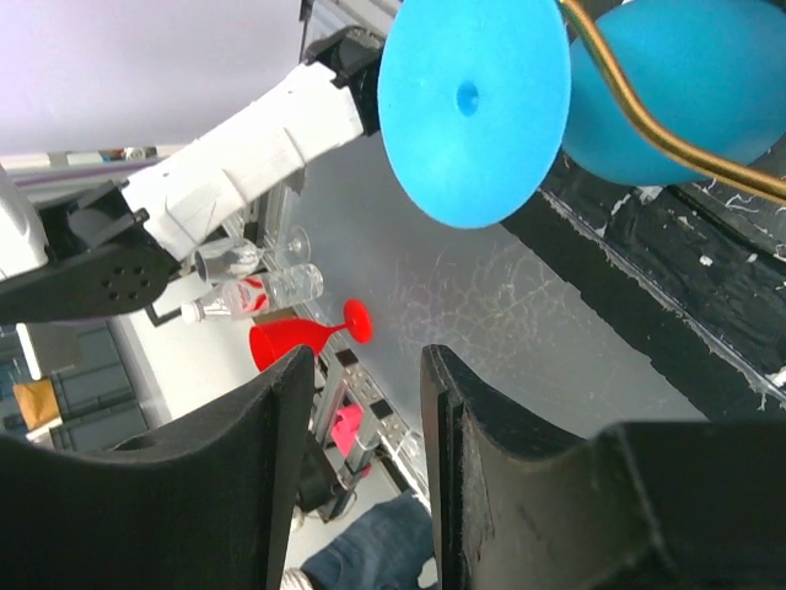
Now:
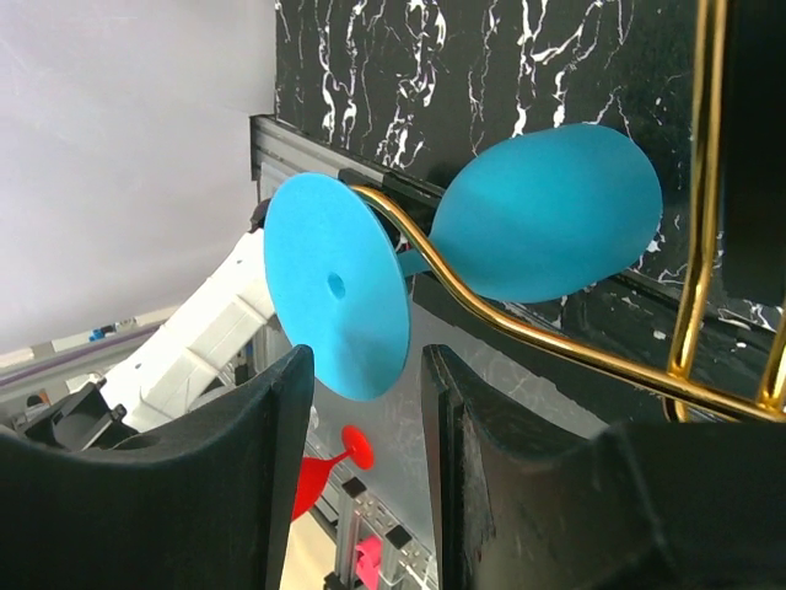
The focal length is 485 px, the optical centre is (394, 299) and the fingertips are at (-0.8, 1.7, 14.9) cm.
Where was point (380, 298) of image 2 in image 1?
[522, 115]
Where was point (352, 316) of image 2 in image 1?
[479, 138]
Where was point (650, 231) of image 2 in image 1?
[772, 137]
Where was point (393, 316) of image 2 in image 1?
[536, 138]
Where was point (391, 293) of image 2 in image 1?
[543, 108]
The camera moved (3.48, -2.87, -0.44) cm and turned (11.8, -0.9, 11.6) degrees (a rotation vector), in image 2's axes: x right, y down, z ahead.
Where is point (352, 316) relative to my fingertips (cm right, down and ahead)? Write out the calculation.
In image 1: (479, 138)
Lens distortion: small
Without the rotation = (479, 138) rotated by (-11.8, 0.9, -11.6) degrees = (460, 229)
Parallax in x = 460 - 352 = 108 px
Pixels from centre = 460 - 394 = 66 px
Depth = (focal length * move right - pixels from centre * move ahead) / parallax = (485 * 3.48 - 66 * (-0.44)) / 108 = (1687.8 - (-29.04)) / 108 = 1716.84 / 108 = 15.9 cm
Right of the camera = (x - centre x) * depth / focal length = (352 - 394) * 15.9 / 485 = -1.4 cm
Down from the camera = (y - centre y) * depth / focal length = (316 - 299) * 15.9 / 485 = 0.6 cm
Offset = (right, down, depth) - fingertips = (-1.4, 0.6, 15.9) - (-0.8, 1.7, 14.9) = (-0.6, -1.1, 1.0) cm
Between the fingers? no
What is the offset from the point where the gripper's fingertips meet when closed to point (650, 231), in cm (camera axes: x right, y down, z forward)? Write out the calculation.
In image 1: (772, 137)
Lens distortion: small
Without the rotation = (772, 137) rotated by (-11.8, 0.9, -11.6) degrees = (732, 172)
Parallax in x = 732 - 650 = 82 px
Pixels from centre = 732 - 394 = 338 px
Depth = (focal length * move right - pixels from centre * move ahead) / parallax = (485 * 3.48 - 338 * (-0.44)) / 82 = (1687.8 - (-148.72)) / 82 = 1836.52 / 82 = 22.4 cm
Right of the camera ~ 12.0 cm
Down from the camera ~ -3.2 cm
Offset = (right, down, depth) - fingertips = (12.0, -3.2, 22.4) - (-0.8, 1.7, 14.9) = (12.8, -4.9, 7.5) cm
Between the fingers? no
